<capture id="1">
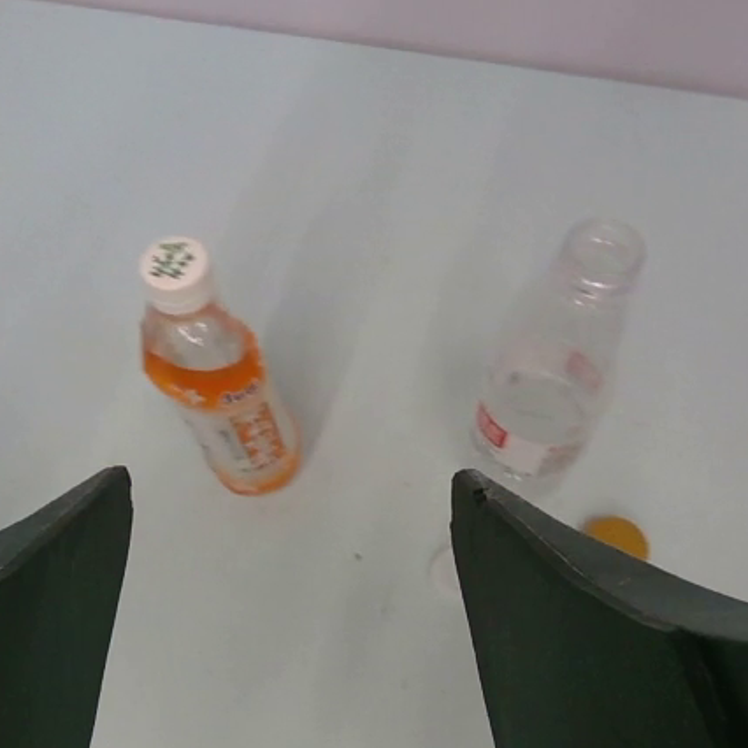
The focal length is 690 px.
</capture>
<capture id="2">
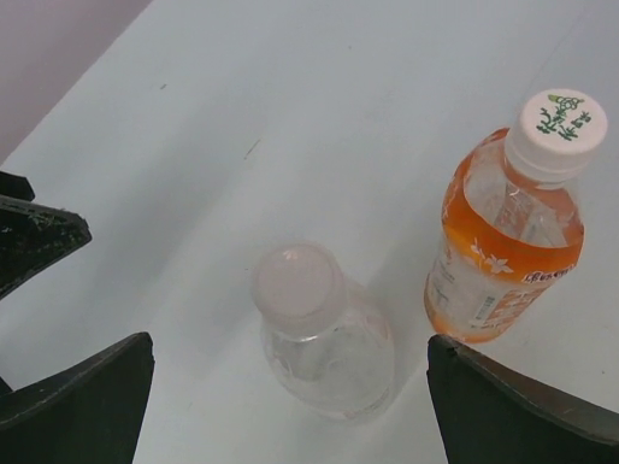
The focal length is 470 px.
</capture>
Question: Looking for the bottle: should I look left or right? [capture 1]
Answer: left

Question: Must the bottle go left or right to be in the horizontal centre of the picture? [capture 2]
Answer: left

